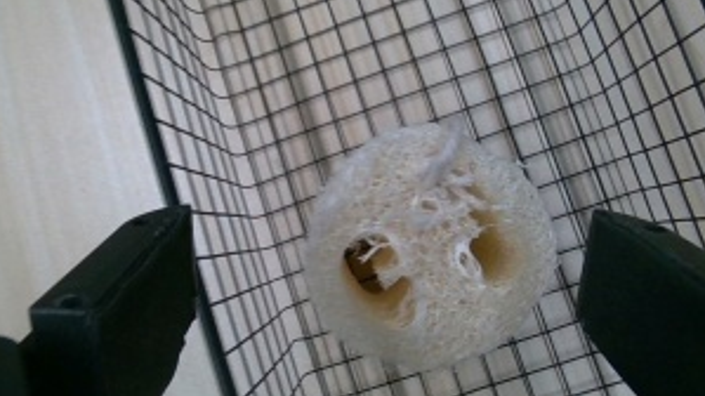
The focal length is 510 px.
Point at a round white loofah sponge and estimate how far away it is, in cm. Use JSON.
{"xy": [432, 246], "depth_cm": 12.6}
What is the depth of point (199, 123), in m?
0.220
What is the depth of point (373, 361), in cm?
20.5
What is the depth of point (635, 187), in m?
0.198
